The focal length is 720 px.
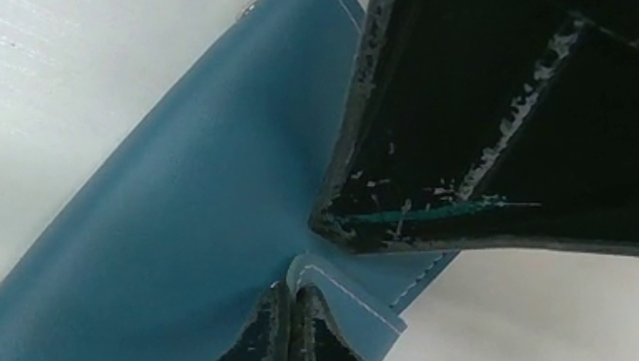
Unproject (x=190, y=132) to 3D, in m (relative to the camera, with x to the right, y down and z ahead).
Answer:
(-0.026, -0.010, 0.146)

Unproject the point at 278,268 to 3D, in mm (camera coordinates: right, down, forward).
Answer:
(-9, 20, 161)

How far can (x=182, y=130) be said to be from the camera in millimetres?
145

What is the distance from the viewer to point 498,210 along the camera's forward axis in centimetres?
12.0

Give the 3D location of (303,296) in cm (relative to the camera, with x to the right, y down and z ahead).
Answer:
(-0.3, 2.2, 13.6)

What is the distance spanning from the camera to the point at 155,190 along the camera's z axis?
0.14 m

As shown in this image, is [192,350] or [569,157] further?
[192,350]

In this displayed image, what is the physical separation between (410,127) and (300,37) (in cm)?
4.5

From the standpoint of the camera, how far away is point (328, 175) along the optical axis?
0.14 metres

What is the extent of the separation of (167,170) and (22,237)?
3.2 centimetres

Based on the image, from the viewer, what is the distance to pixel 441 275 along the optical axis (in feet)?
0.63

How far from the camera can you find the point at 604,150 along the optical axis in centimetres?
10.4

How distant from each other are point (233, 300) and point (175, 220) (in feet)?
0.08

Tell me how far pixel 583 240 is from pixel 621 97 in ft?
0.08

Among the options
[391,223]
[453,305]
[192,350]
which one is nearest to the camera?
[391,223]

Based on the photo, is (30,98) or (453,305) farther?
(453,305)

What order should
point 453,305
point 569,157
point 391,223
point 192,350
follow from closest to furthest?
point 569,157 → point 391,223 → point 192,350 → point 453,305

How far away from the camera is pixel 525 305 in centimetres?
20.6

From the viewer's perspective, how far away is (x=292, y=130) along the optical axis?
155mm

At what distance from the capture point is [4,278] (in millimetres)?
142

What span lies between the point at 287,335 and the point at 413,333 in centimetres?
8.6

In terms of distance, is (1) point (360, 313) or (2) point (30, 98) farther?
(1) point (360, 313)

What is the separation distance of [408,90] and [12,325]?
89mm
